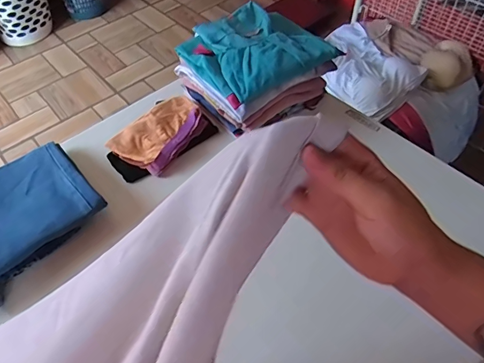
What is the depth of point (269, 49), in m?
0.785
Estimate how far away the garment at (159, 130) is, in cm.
81.8
